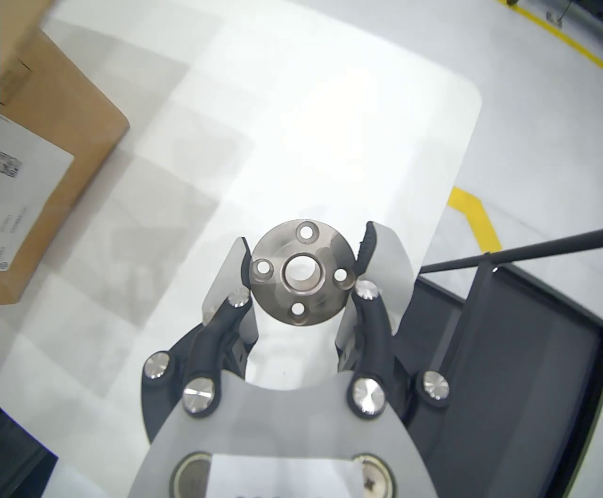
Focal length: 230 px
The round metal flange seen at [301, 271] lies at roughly 22.5 cm from the camera.
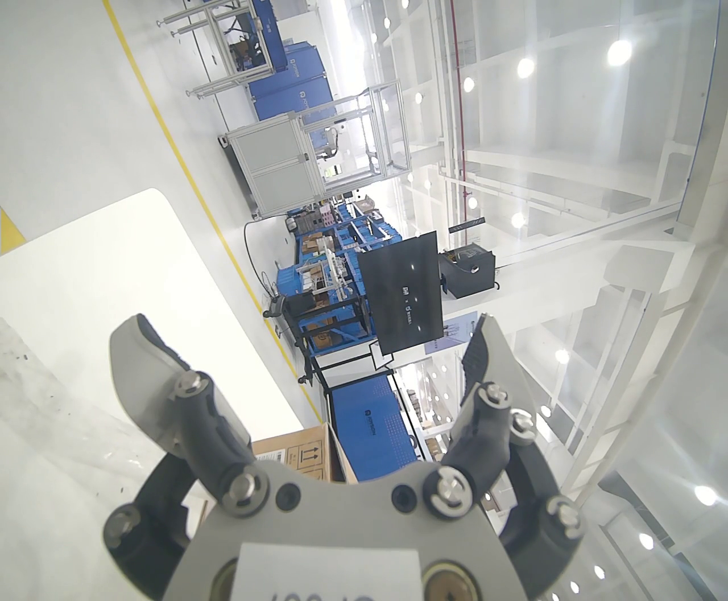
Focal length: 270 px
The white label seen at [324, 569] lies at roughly 4.6 cm from the camera.
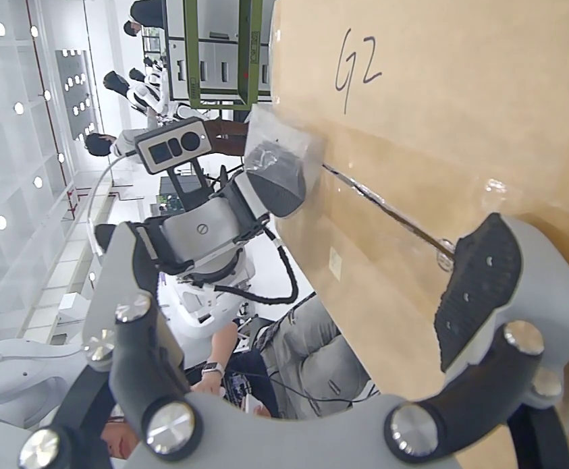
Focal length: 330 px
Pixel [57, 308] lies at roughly 503.6 cm from the camera.
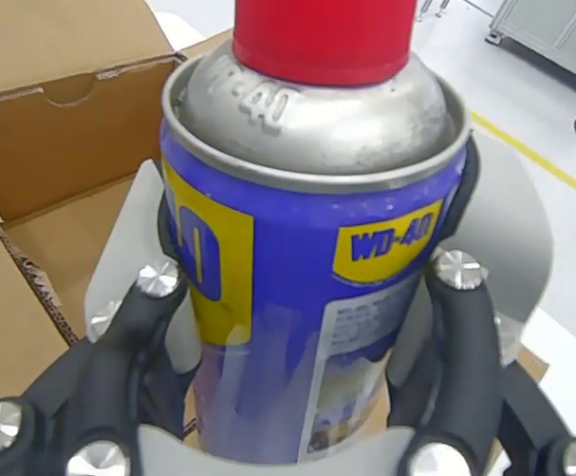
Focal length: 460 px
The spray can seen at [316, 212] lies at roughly 7.8 cm from the camera.
